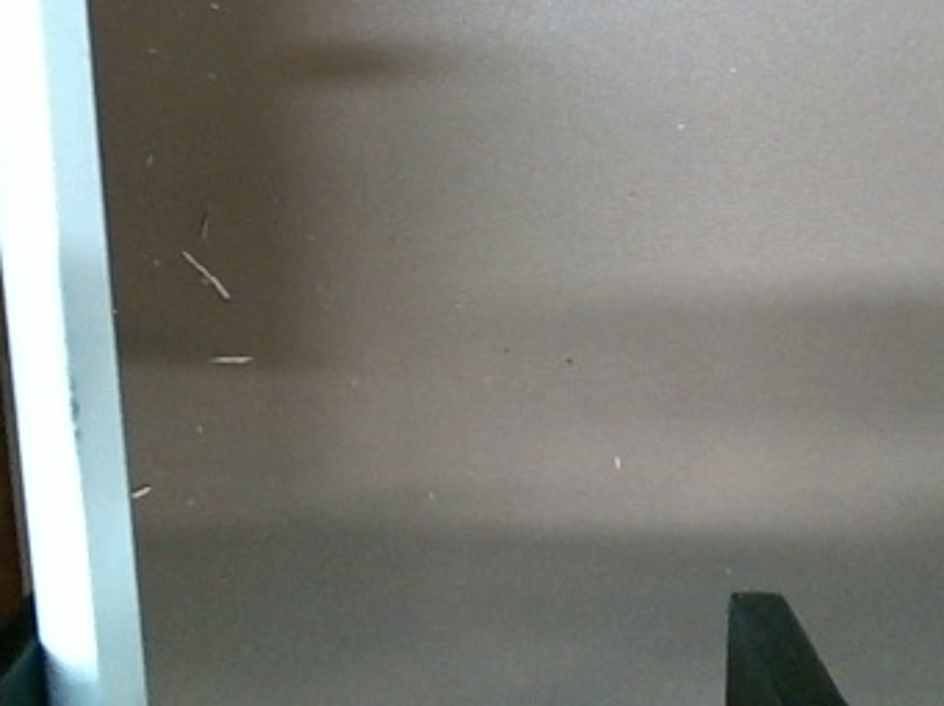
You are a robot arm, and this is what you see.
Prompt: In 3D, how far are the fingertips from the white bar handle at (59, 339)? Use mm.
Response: 74 millimetres

